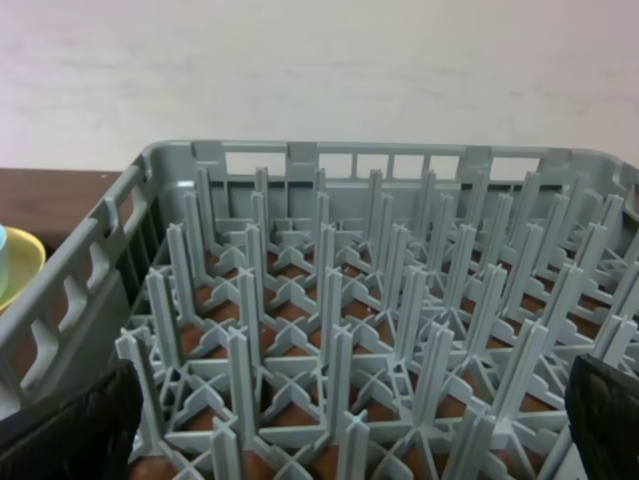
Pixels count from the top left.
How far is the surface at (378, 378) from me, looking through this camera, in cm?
29.4

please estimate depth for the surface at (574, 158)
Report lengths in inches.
18.3

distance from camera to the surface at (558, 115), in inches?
22.3

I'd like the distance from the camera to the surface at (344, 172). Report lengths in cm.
49.8

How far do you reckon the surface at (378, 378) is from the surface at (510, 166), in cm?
35.7

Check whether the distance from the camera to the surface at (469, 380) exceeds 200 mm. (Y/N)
Y

